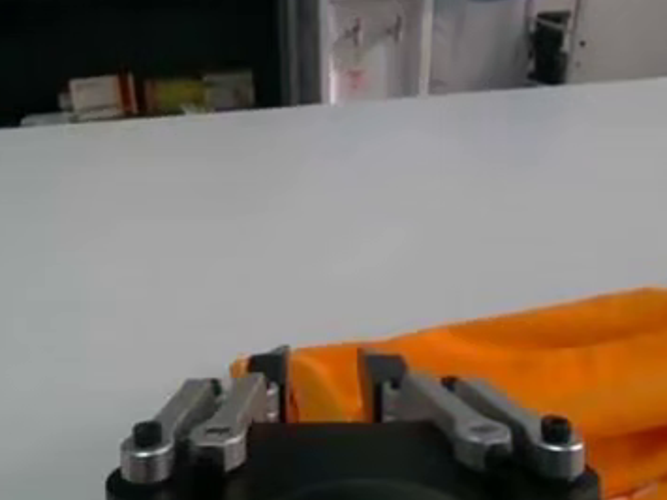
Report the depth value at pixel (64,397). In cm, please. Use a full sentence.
Measured from the camera, pixel (64,397) is 27.9 centimetres away.
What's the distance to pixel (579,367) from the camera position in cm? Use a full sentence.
From the look of it, pixel (579,367) is 29.0 centimetres from the camera.
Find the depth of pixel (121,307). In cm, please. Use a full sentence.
The depth of pixel (121,307) is 34.2 centimetres.
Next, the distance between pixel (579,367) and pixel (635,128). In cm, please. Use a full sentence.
The distance from pixel (579,367) to pixel (635,128) is 37.3 centimetres.
